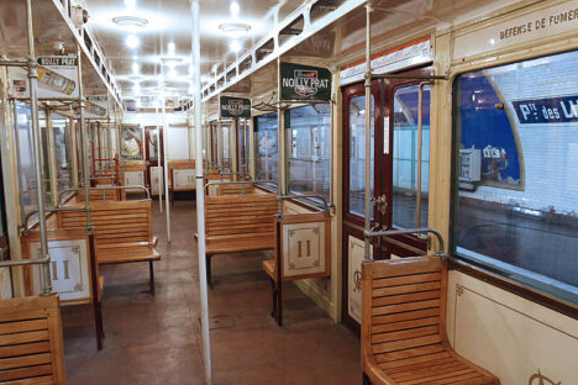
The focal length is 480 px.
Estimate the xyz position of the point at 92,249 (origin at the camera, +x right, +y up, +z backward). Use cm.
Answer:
(-184, -54, -452)

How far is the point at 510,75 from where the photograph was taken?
106 inches

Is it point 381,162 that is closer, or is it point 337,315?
point 381,162

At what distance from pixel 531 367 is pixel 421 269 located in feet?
2.77

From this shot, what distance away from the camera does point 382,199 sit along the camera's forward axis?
4216 mm

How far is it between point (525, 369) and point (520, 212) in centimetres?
88

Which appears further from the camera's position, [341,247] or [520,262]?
[341,247]

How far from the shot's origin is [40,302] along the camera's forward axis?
244 centimetres

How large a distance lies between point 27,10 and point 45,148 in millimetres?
4902

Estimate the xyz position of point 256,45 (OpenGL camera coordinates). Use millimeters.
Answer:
(-386, 1763, -5749)

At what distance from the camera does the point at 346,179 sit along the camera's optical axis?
4.92m

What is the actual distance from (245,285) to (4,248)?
2871 millimetres

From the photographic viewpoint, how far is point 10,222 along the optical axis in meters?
4.42

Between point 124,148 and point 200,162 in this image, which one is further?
point 124,148

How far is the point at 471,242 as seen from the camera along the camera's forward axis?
3.16 metres

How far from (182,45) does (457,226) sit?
170 inches

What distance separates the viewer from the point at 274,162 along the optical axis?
8.64m

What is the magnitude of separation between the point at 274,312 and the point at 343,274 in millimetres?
865

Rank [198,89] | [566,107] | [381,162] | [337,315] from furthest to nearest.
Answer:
[337,315], [381,162], [198,89], [566,107]

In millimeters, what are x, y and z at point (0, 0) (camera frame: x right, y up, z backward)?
(-1586, 1057, -2702)

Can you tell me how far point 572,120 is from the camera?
93.3 inches

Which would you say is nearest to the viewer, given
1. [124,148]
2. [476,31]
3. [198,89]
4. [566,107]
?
[566,107]

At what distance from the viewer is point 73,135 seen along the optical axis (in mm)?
6630
